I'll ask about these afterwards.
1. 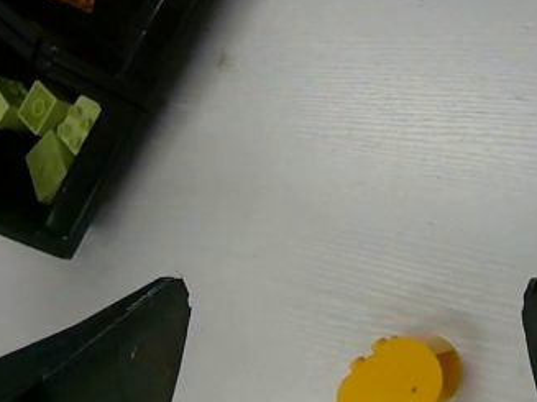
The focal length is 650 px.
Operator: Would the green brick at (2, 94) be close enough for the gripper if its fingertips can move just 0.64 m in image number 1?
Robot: Yes
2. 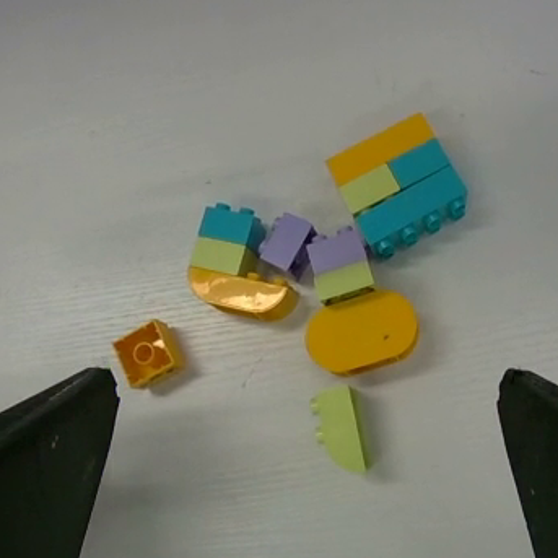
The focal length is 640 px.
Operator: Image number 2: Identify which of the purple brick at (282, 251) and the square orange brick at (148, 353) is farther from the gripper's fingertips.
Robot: The square orange brick
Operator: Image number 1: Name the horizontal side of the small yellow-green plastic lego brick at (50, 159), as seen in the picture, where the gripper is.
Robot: Right
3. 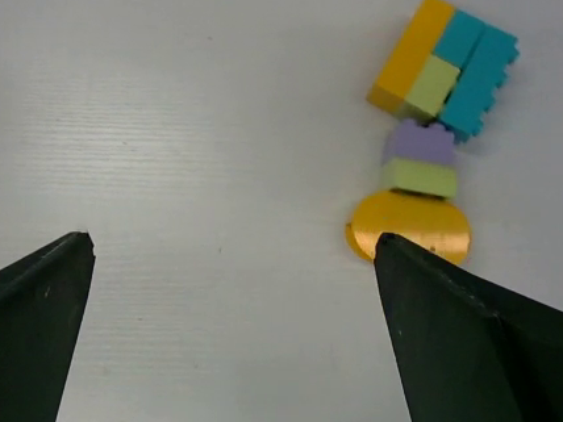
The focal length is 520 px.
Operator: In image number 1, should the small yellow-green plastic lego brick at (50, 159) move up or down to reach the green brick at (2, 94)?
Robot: Up
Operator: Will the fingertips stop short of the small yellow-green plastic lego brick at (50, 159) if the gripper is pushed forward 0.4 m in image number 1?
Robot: No
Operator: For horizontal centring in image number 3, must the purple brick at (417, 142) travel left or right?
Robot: Left
